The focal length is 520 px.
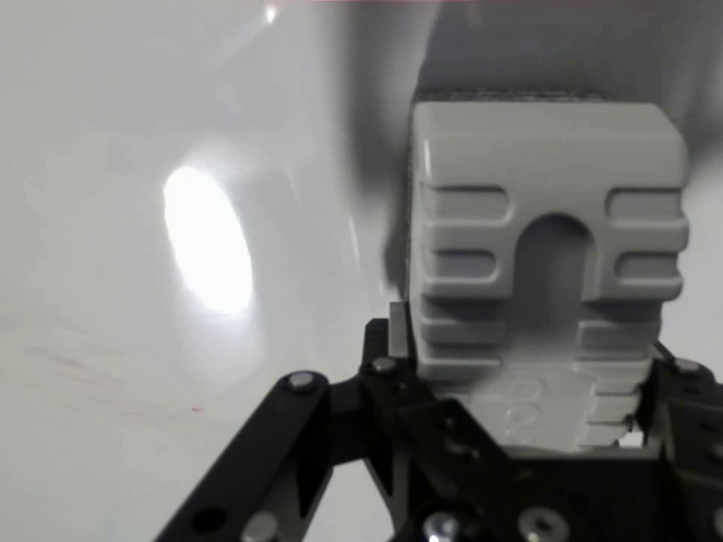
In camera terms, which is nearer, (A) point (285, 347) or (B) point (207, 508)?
(B) point (207, 508)

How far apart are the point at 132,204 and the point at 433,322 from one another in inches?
3.91

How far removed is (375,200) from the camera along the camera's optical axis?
15.7 centimetres

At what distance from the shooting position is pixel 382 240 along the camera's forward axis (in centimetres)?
16.5

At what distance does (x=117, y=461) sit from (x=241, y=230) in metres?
0.13

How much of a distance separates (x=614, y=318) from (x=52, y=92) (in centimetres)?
15.2

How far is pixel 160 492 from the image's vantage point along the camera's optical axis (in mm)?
241

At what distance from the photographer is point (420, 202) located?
4.42 inches

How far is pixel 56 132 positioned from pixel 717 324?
0.22 meters

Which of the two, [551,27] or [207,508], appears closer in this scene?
[207,508]

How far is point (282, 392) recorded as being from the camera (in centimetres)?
11.6

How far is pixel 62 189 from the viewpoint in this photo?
157mm

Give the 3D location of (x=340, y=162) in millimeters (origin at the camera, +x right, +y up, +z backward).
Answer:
(-6, 32, -151)

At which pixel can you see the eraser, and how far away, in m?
(548, 274), 0.113 m

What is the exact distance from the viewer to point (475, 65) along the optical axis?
134 millimetres

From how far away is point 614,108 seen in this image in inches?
4.44

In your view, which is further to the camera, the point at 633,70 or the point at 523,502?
the point at 633,70

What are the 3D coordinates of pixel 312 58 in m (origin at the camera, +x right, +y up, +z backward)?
(-0.012, 0.055, -0.134)
